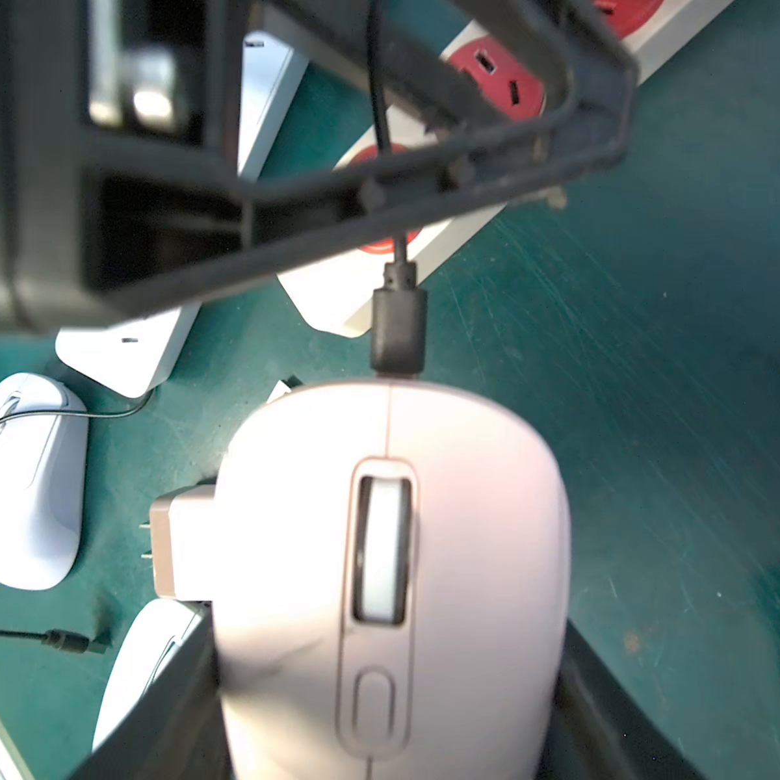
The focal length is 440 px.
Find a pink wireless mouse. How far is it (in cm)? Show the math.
Position in the image: (390, 540)
Edges: (217, 580), (568, 580)
Span in pixels = 568 - 217 = 351 px
Actual span ≈ 5.7 cm
Distance = focal length * actual span / span in pixels = 440 * 5.7 / 351 = 7.1 cm
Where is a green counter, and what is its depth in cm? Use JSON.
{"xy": [660, 351], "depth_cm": 15.3}
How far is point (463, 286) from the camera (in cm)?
17.5
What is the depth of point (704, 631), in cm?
14.7
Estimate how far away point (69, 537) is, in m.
0.228
